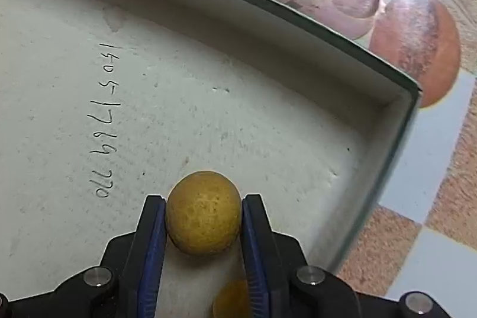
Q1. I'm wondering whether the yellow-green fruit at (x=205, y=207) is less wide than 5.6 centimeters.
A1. yep

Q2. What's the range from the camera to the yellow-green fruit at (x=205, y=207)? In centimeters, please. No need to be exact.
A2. 11 centimeters

